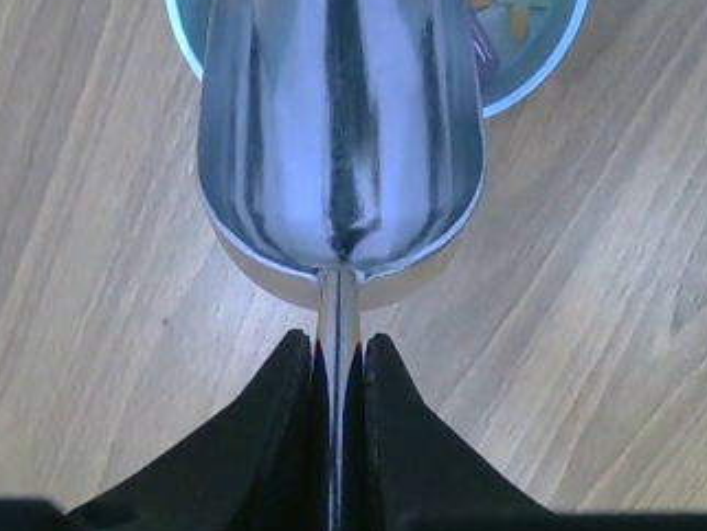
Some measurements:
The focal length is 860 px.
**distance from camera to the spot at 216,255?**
~10.9 in

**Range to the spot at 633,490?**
~11.2 in

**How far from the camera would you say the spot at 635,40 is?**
~9.3 in

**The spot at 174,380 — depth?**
~11.6 in

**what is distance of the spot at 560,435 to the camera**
~11.1 in

